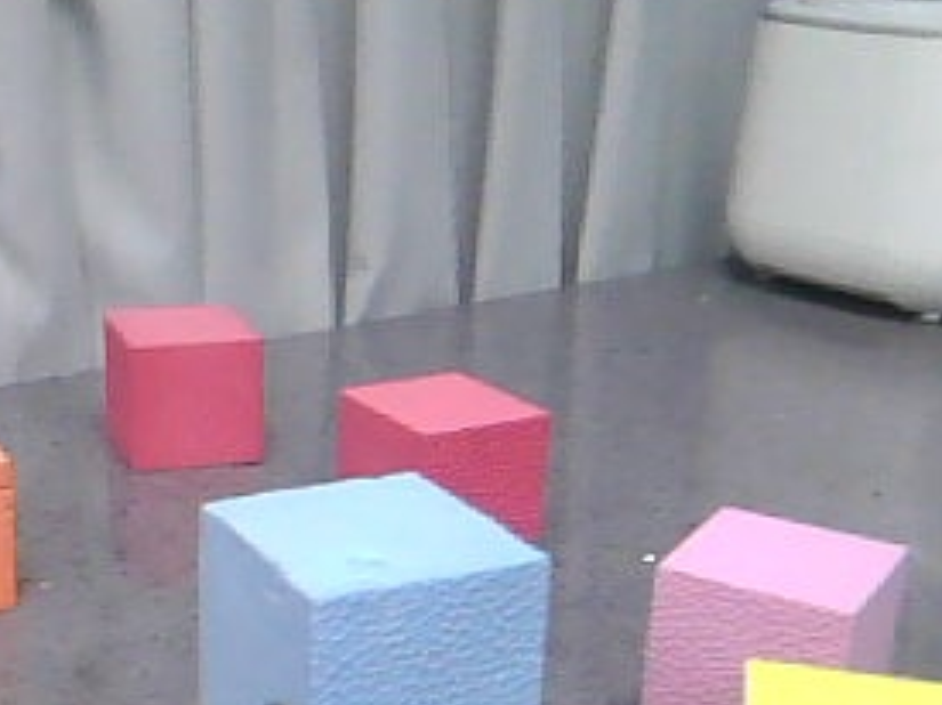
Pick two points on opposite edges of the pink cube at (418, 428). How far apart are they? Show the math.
Physical size: about 8.5 cm
Opposite edges: (343, 403), (547, 473)
Size in pixels = sqrt((547 - 343)^2 + (473 - 403)^2) = 216 px
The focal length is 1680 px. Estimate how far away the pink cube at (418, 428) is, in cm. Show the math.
Distance = focal length * physical size / size in pixels = 1680 * 8.5 / 216 = 66.1 cm
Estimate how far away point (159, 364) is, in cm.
73.6
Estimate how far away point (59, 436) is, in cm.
80.3
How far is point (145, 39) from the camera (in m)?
0.848
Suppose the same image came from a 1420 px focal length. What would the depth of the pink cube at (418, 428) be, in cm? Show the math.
Distance = focal length * physical size / size in pixels = 1420 * 8.5 / 216 = 55.9 cm
